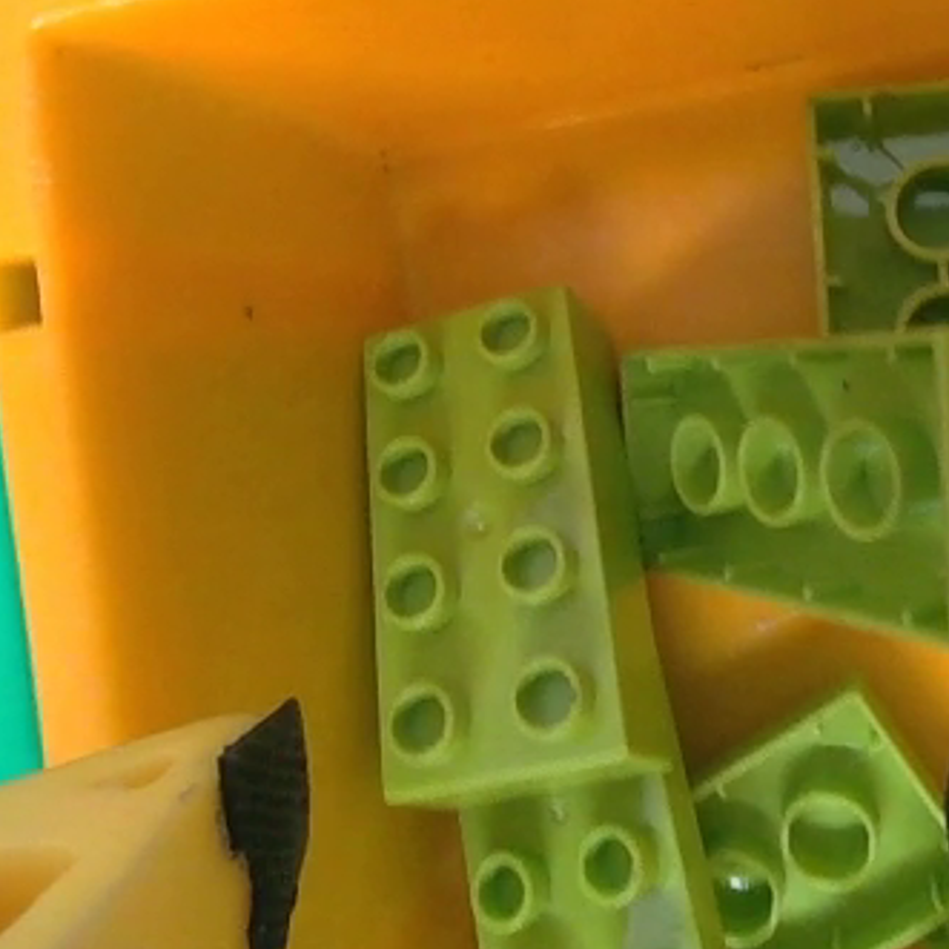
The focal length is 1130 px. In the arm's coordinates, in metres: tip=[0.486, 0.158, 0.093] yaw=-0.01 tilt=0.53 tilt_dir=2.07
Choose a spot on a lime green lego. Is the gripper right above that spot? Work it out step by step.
Lime green lego: at (835, 474)
Going straight down, the gripper lands at: (764, 586)
Gap right in the picture ~ 0.014 m
Gap up in the picture ~ 0.021 m
Picture right, in the arm's axes = (cos(yaw), sin(yaw)) = (cos(-0.01), sin(-0.01)) = (1.000, -0.010)
Picture up, in the arm's axes = (-sin(yaw), cos(yaw)) = (0.010, 1.000)
Move = gap right * picture right + gap up * picture up = 0.014 * (1.000, -0.010) + 0.021 * (0.010, 1.000) = (0.014, 0.021) m
Goal = tip + move = (0.486, 0.158) + (0.014, 0.021) = (0.500, 0.179) m
Distance to move = sqrt(0.014**2 + 0.021**2) = 0.025 m
Lined up (within 0.02 m)? 0.025 >= 0.02, so no
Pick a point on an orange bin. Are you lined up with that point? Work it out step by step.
Orange bin: at (288, 116)
Going straight down, the gripper lands at: (764, 586)
Gap right in the picture ~ -0.054 m
Gap up in the picture ~ 0.065 m
Picture right, in the arm's axes = (cos(yaw), sin(yaw)) = (cos(-0.01), sin(-0.01)) = (1.000, -0.010)
Picture up, in the arm's axes = (-sin(yaw), cos(yaw)) = (0.010, 1.000)
Move = gap right * picture right + gap up * picture up = -0.054 * (1.000, -0.010) + 0.065 * (0.010, 1.000) = (-0.053, 0.066) m
Goal = tip + move = (0.486, 0.158) + (-0.053, 0.066) = (0.433, 0.224) m
Distance to move = sqrt((-0.053)**2 + 0.066**2) = 0.085 m
Lined up (within 0.02 m)? 0.085 >= 0.02, so no
